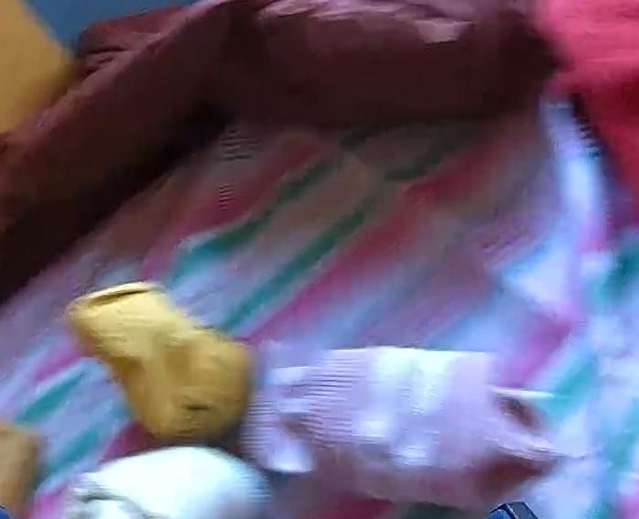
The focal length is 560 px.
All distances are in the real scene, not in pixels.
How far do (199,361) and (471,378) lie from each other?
0.109 m

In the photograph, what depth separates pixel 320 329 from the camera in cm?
25.0

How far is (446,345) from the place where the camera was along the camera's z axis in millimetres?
222

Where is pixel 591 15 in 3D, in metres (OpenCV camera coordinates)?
(0.121, -0.110, 0.210)

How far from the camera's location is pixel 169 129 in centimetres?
33.6

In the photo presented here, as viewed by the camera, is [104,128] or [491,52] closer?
[491,52]

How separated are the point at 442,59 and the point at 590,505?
7.64 inches

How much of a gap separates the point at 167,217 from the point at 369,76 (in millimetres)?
155

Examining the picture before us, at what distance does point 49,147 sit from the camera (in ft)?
1.033

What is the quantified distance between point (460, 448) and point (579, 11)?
7.65 inches

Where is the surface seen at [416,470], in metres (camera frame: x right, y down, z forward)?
(0.030, 0.062, 0.159)

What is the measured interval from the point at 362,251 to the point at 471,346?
0.074m

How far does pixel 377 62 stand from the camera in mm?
245

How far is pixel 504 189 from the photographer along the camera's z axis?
0.834ft

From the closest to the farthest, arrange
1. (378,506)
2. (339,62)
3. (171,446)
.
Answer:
(378,506) → (171,446) → (339,62)

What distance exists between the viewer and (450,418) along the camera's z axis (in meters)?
0.162

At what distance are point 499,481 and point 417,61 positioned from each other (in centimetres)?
18.0

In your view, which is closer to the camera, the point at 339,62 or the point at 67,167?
the point at 339,62

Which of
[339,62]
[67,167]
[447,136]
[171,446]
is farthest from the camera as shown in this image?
[67,167]

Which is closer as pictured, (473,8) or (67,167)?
(473,8)

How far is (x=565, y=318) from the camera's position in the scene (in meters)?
0.205

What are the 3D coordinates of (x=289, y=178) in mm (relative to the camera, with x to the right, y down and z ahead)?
(-16, -46, 316)

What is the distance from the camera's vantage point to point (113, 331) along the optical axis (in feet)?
0.696
